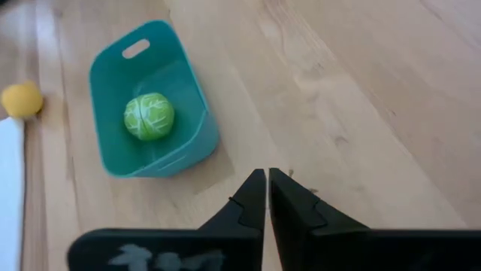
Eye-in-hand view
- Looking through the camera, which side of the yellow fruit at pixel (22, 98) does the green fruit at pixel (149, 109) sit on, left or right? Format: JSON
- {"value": "right"}
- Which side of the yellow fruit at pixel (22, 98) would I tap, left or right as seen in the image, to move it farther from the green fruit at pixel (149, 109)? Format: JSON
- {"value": "right"}
